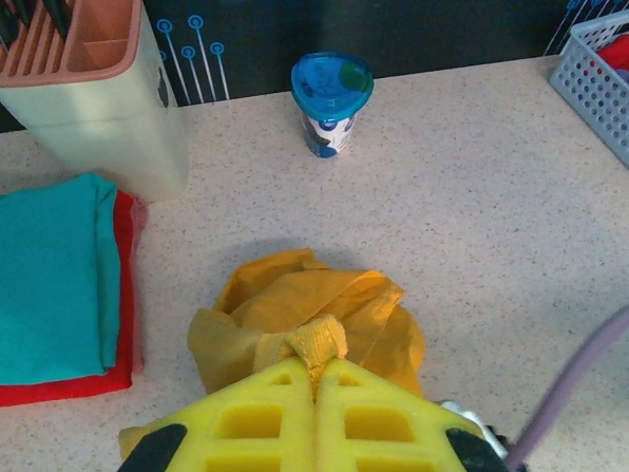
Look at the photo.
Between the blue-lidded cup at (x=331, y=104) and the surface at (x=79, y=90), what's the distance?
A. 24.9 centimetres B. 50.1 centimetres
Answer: A
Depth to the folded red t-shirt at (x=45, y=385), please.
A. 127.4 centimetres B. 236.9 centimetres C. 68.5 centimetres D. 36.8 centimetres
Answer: D
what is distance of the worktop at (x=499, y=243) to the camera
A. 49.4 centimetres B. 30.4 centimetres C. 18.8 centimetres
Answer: A
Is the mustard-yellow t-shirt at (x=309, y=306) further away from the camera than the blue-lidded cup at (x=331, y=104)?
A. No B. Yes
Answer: A
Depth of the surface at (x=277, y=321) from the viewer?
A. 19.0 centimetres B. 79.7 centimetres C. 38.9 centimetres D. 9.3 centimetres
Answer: C
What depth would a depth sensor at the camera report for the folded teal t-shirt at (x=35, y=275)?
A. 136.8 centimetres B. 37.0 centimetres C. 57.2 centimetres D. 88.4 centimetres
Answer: B
